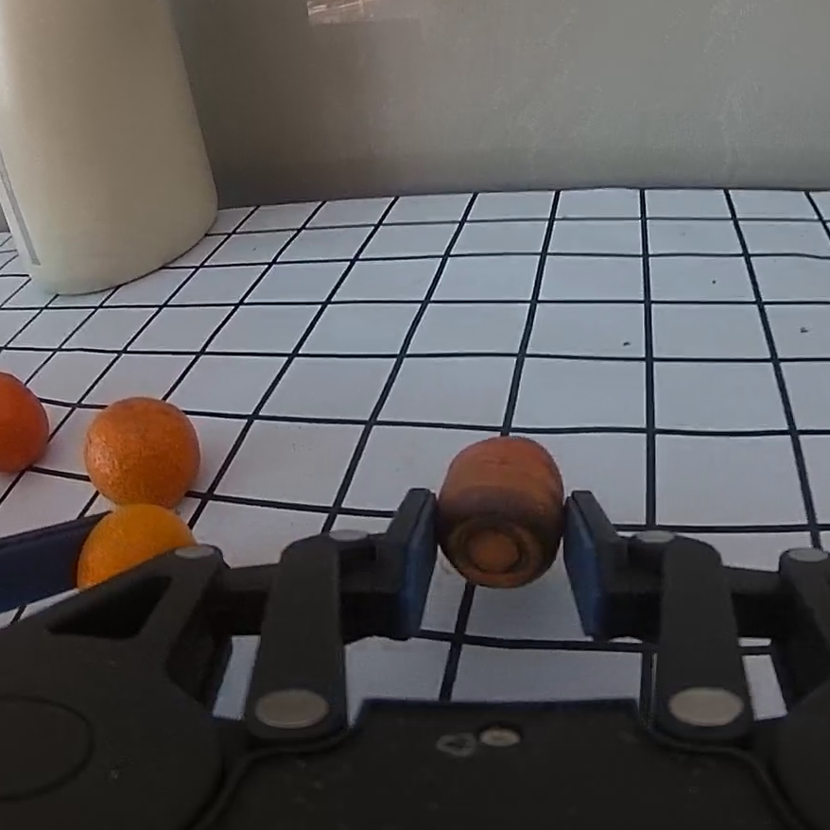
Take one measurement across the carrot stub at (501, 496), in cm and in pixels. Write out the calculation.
True span ≈ 3.3 cm
Edges: (498, 589), (503, 435)
Apparent span = √((503 − 498)² + (589 − 435)²) = 154 px
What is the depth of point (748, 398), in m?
0.234
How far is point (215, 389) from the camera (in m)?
0.271
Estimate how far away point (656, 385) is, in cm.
24.6
